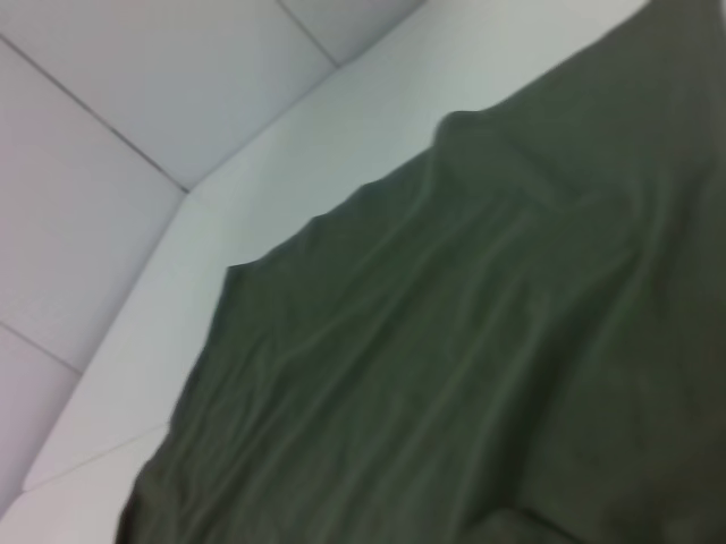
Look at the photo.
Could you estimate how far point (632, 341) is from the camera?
Looks like 298 millimetres.

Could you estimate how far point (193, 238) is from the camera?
Looks like 1016 millimetres.

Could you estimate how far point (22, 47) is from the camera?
Looks like 1068 millimetres.

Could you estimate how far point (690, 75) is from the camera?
Looks like 395 millimetres.

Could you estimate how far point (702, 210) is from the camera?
Looks like 319 millimetres.

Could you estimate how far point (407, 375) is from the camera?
Looks like 407 millimetres.

